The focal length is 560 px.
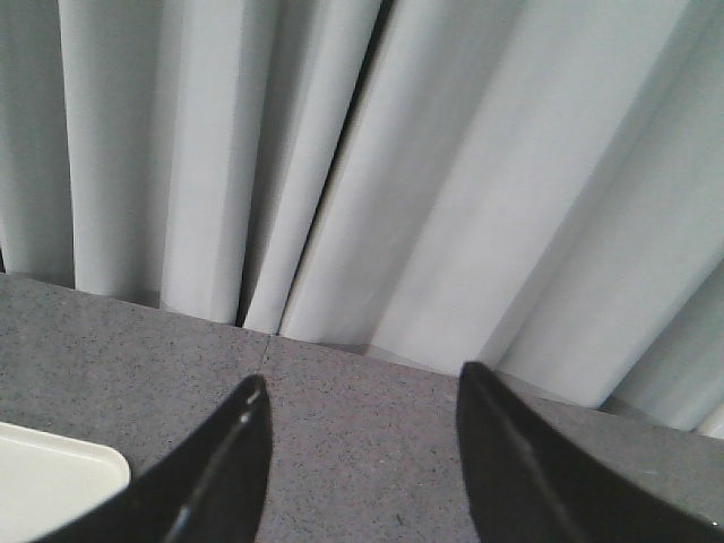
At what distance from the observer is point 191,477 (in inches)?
2.95

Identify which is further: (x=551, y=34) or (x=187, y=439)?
(x=551, y=34)

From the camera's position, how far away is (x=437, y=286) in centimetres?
64.0

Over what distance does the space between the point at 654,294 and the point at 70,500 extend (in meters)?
0.584

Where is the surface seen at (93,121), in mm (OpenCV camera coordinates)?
(-244, -126, 516)

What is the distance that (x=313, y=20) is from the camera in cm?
48.4

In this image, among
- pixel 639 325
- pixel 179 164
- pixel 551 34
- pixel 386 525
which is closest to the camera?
pixel 551 34

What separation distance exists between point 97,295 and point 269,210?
23.6 centimetres

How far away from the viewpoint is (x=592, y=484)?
70mm

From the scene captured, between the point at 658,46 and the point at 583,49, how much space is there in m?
0.056

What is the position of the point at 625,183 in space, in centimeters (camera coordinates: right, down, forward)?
(26.6, -7.4, 55.9)

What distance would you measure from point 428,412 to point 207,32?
44.7cm

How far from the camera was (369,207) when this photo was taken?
555mm

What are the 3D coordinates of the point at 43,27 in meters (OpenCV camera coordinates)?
(-0.286, -0.209, 0.510)

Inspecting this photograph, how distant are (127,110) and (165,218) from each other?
0.142m

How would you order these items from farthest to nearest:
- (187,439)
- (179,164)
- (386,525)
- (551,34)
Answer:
1. (179,164)
2. (386,525)
3. (551,34)
4. (187,439)

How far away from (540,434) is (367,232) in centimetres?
49.8

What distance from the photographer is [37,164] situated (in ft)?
1.936

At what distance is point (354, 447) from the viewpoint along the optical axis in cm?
57.3

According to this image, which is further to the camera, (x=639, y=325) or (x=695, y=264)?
(x=639, y=325)

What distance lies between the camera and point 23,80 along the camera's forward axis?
0.529 metres

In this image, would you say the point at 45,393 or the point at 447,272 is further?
the point at 447,272

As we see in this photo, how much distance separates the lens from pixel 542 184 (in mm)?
530
